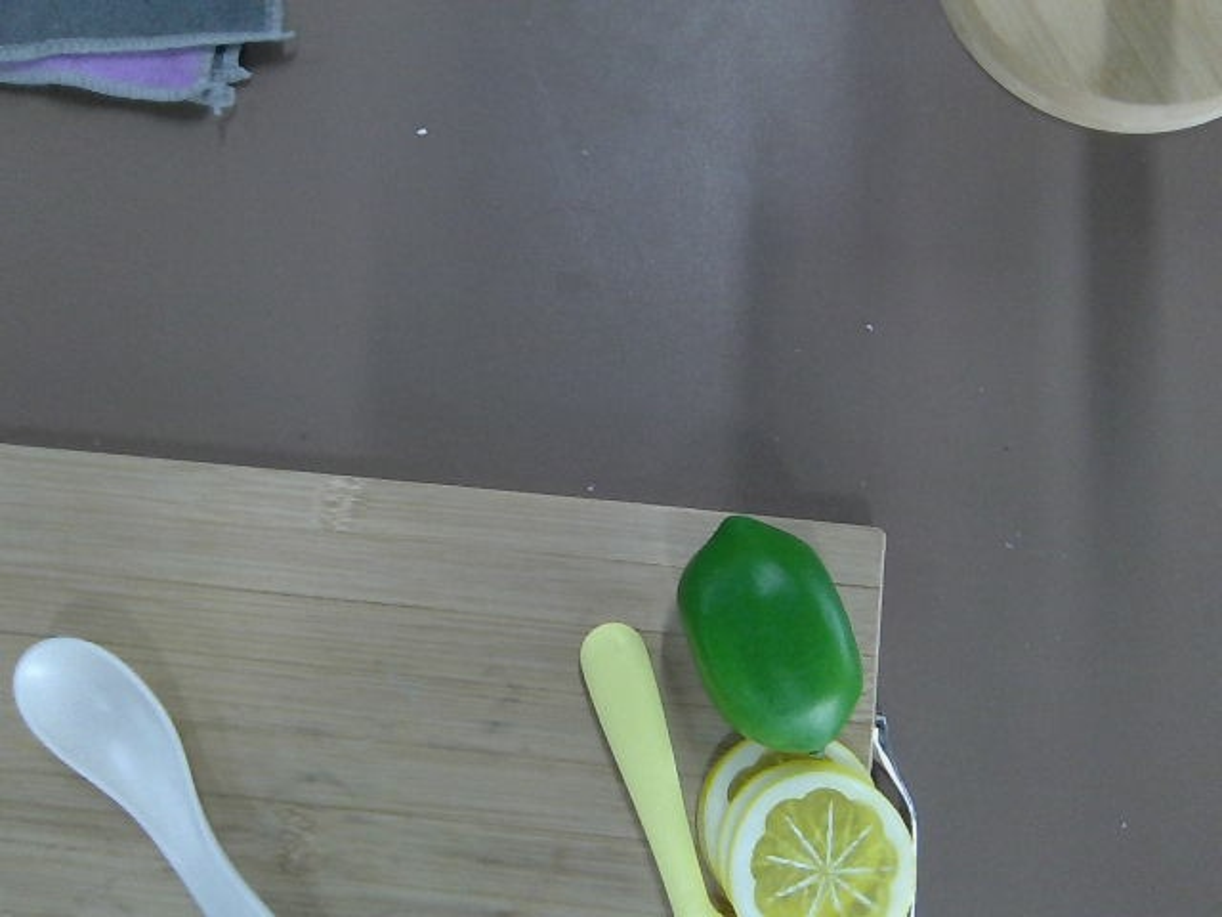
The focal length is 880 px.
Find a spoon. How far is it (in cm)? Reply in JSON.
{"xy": [617, 669], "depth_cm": 28.8}
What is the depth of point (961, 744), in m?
0.306
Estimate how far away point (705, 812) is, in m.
0.281
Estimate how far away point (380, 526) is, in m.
0.302
